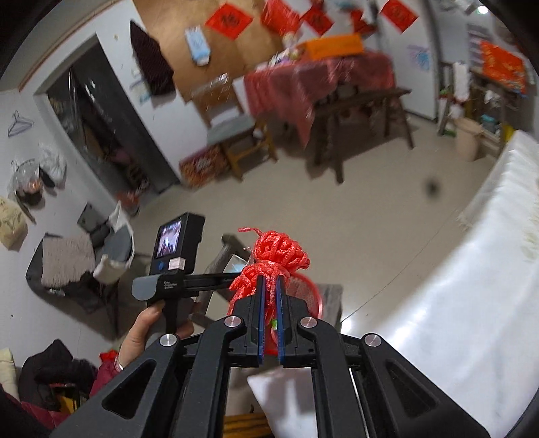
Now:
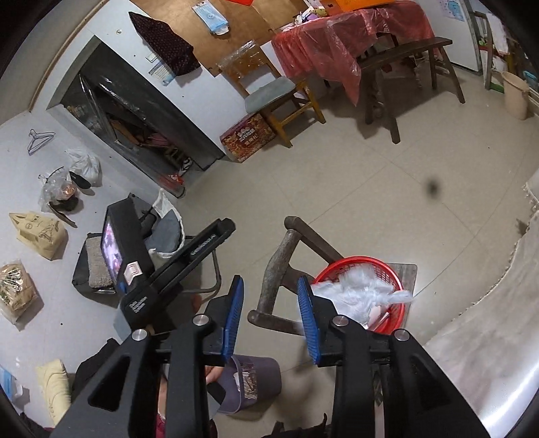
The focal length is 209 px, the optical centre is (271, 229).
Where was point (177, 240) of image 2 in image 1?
[127, 253]
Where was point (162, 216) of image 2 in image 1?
[116, 230]
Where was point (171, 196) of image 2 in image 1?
[125, 213]
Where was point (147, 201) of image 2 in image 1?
[102, 214]
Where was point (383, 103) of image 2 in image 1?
[332, 147]
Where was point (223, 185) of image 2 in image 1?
[175, 210]
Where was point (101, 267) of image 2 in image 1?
[55, 267]
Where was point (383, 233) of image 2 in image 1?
[317, 263]
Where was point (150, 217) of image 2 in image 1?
[104, 229]
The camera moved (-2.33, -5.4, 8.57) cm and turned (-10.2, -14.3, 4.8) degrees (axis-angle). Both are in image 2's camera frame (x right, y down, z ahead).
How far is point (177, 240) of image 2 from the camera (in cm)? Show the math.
Same point in image 1: (127, 253)
Lens distortion: too large to triangulate
Depth by eye ≈ 102.1 cm
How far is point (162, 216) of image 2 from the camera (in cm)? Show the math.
Same point in image 1: (116, 230)
Lens distortion: too large to triangulate
Depth by eye ≈ 119.9 cm
